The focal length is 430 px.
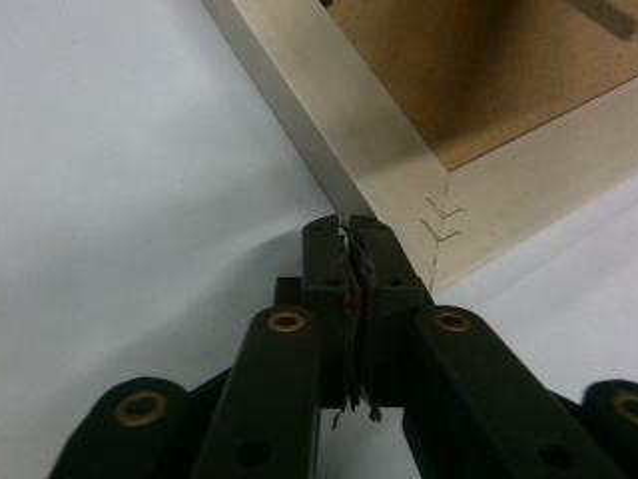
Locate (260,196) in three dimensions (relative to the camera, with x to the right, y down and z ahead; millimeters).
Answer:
(-18, -13, 129)

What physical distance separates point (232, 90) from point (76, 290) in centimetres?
8.0

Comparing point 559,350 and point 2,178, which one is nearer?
point 2,178

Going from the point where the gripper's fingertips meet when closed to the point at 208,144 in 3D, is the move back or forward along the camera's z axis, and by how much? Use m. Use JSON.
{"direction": "forward", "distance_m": 0.027}

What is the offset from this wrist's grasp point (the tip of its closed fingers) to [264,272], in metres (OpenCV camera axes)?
(-0.022, 0.002, 0.014)

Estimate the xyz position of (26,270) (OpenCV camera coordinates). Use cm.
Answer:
(-8.3, 0.9, 11.9)

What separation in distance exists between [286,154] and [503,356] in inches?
3.50

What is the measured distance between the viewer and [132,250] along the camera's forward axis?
0.418 ft

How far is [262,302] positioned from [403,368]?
0.060 metres

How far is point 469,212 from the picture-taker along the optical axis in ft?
0.412

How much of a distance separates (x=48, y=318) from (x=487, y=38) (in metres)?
0.180

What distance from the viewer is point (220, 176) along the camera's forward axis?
0.453 ft

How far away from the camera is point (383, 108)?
130 millimetres

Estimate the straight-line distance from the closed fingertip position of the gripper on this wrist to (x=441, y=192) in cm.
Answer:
3.8

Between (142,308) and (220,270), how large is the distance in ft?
0.081

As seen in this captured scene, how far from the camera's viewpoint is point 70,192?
0.128m

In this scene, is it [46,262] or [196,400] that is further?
[46,262]

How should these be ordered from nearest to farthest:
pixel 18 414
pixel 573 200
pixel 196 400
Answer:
pixel 196 400
pixel 18 414
pixel 573 200

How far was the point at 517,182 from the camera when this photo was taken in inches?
5.39

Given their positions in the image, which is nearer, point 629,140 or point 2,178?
point 2,178

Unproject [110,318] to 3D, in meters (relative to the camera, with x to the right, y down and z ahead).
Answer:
(-0.059, 0.022, 0.121)

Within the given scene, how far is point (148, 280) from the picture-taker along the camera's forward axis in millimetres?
126

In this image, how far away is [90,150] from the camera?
0.133 m

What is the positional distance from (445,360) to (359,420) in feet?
0.248

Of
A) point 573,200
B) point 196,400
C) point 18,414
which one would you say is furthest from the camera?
point 573,200

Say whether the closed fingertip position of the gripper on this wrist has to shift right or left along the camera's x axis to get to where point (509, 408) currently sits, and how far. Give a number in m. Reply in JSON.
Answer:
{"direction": "right", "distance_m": 0.018}

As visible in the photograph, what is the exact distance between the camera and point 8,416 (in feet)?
0.356
